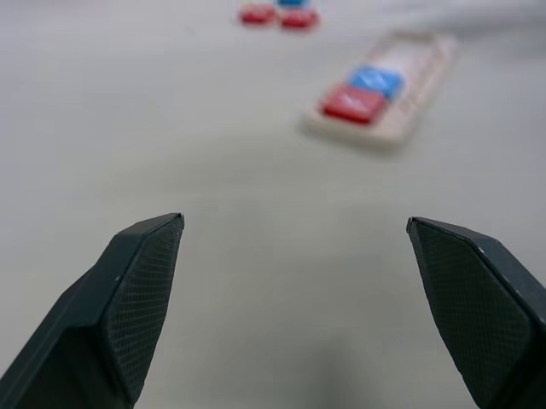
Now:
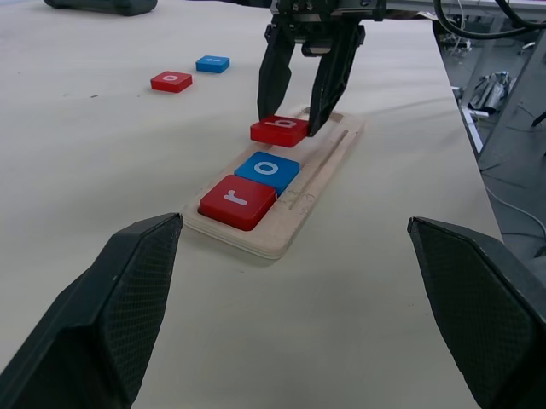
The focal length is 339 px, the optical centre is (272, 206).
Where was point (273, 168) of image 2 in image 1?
[378, 76]
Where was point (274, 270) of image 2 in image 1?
[395, 160]
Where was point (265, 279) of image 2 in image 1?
[389, 167]
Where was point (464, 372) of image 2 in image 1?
on the gripper
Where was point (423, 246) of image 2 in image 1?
on the gripper
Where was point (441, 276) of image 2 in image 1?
on the gripper
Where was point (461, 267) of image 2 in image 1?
on the gripper
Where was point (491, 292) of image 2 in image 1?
on the gripper
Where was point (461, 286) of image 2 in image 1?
on the gripper
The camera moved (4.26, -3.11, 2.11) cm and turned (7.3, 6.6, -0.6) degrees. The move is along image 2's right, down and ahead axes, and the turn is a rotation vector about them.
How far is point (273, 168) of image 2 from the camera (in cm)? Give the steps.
Same point in image 1: (378, 76)
Lens distortion: small
Corrected for the turn = (378, 76) rotated by (-7.3, -6.6, 0.6) degrees = (334, 127)
Parallax in x = 334 − 273 = 61 px
Pixels from centre = 334 − 272 = 62 px
Depth = (focal length × move right − pixels from centre × move ahead) / parallax = (339 × 4.26 − 62 × 2.11) / 61 = (1444.14 − 130.82) / 61 = 1313.32 / 61 = 21.5 cm
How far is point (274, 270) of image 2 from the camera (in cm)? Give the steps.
Same point in image 1: (395, 160)
Lens distortion: small
Corrected for the turn = (395, 160) rotated by (-7.3, -6.6, 0.6) degrees = (352, 205)
Parallax in x = 352 − 274 = 78 px
Pixels from centre = 352 − 272 = 80 px
Depth = (focal length × move right − pixels from centre × move ahead) / parallax = (339 × 4.26 − 80 × 2.11) / 78 = (1444.14 − 168.8) / 78 = 1275.34 / 78 = 16.4 cm
